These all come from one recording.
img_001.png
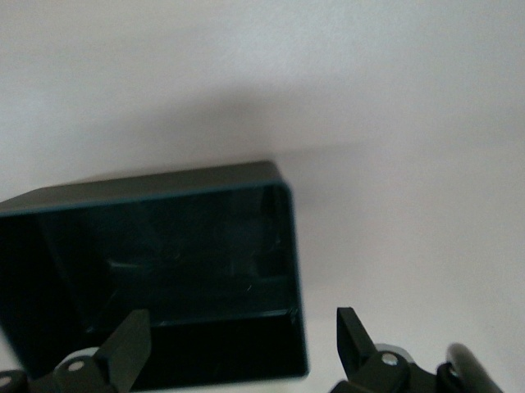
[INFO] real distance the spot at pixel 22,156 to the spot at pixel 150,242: 18.0 cm.
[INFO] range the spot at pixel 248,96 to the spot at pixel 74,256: 28.7 cm.
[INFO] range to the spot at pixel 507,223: 39.8 cm.
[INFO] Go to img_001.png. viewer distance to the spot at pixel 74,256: 38.8 cm.
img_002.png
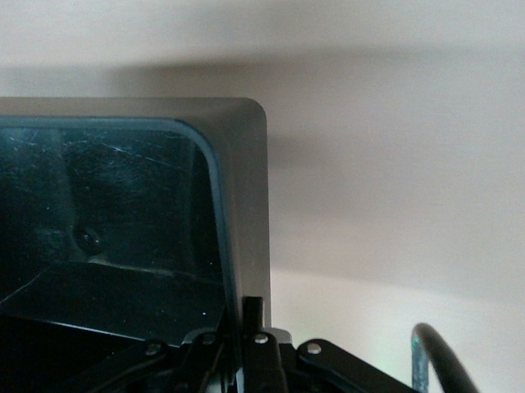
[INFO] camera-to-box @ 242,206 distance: 13.9 cm.
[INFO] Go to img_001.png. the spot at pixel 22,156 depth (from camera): 37.0 cm.
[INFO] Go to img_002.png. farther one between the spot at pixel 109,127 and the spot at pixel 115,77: The spot at pixel 115,77.
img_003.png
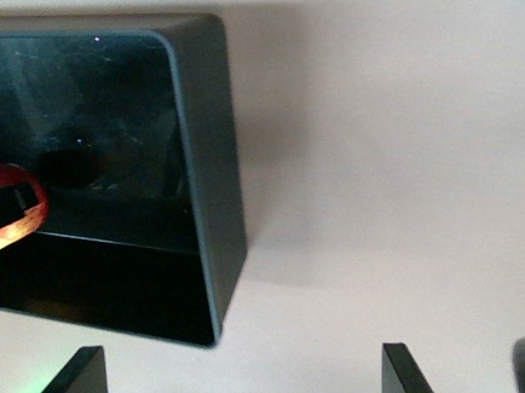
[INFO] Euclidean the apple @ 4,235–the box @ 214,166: 21.0 cm.
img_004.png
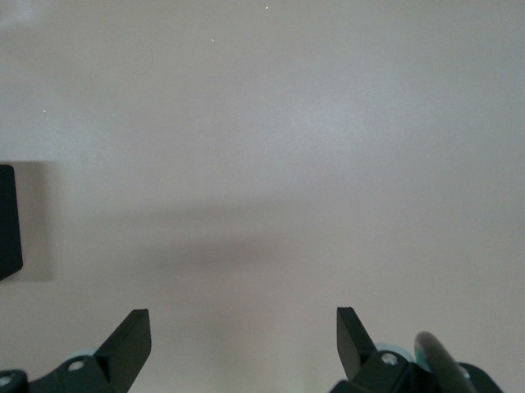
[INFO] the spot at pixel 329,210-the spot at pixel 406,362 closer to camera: The spot at pixel 406,362.
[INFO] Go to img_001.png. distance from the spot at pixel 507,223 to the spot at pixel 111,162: 49.3 cm.
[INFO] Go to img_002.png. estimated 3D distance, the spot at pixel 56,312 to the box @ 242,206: 29.9 cm.
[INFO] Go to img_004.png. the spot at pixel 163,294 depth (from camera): 66.5 cm.
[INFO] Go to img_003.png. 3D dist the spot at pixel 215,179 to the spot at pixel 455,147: 17.7 cm.
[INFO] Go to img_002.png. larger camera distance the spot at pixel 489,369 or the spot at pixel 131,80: The spot at pixel 489,369.
